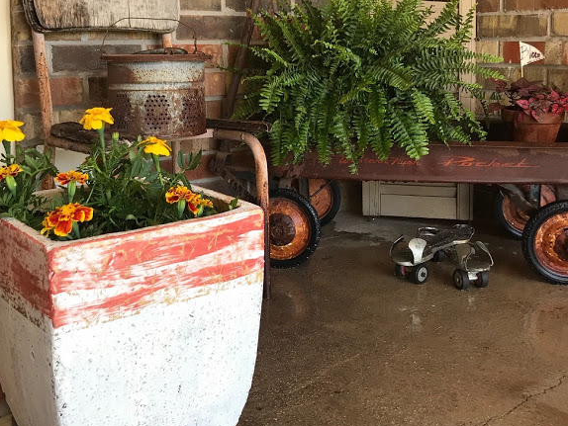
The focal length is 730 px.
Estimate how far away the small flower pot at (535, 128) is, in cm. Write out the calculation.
Edges: (513, 127), (560, 128)
True size ≈ 17.8 cm
Size in pixels = √((560 − 513)² + (128 − 127)²) = 47 px
Distance = focal length × true size / size in pixels = 730 × 17.8 / 47 = 276.5 cm
